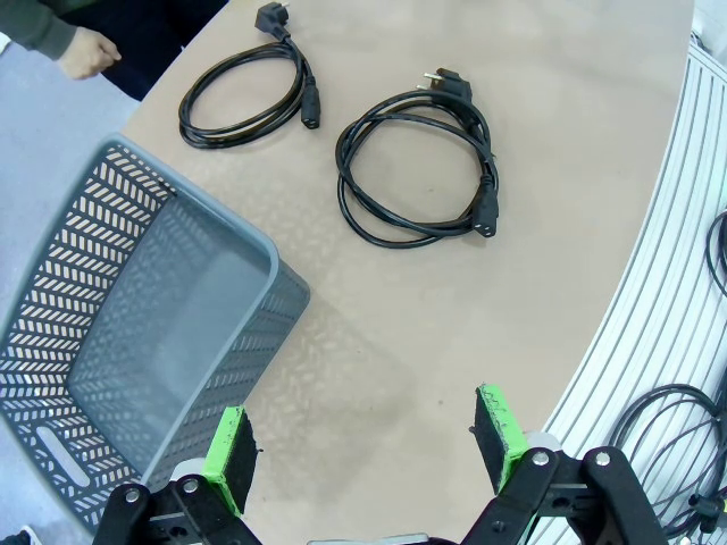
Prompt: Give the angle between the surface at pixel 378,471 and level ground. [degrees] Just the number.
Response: 0

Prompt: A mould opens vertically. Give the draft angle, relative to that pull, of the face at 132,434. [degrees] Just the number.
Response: 88

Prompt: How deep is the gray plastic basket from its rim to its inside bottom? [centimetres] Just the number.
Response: 12.2

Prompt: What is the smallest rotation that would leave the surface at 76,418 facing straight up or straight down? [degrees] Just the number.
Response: 89

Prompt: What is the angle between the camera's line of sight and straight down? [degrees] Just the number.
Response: 12

